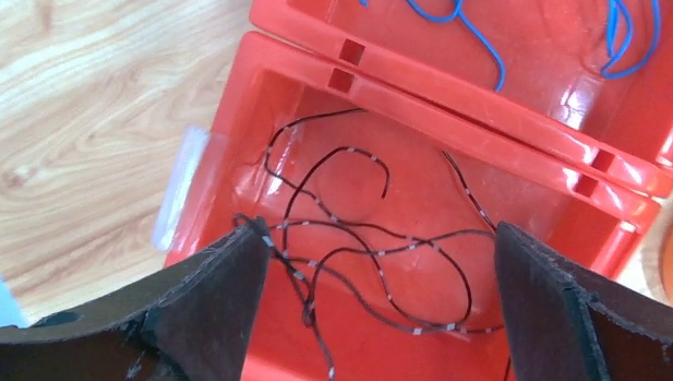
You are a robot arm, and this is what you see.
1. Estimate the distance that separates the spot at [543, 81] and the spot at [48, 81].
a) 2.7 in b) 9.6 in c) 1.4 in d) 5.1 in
b
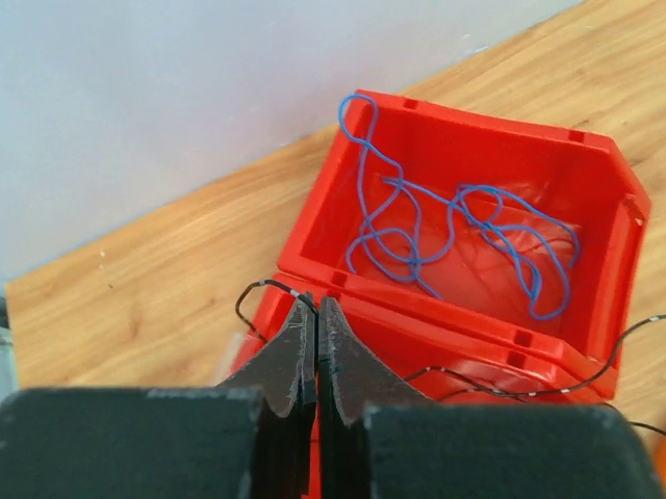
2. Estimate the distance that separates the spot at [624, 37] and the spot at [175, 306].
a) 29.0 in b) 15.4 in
b
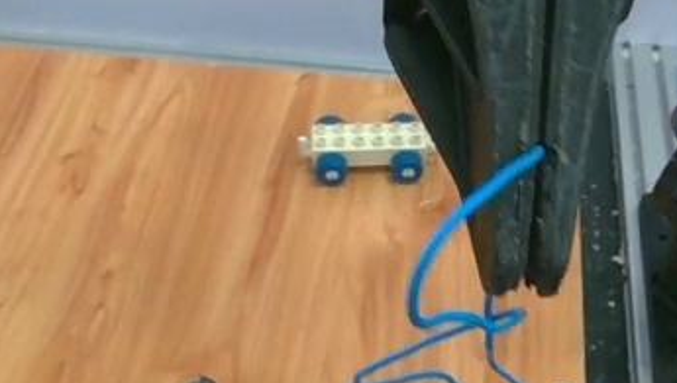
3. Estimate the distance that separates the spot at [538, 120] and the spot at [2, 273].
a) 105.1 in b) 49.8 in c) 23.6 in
c
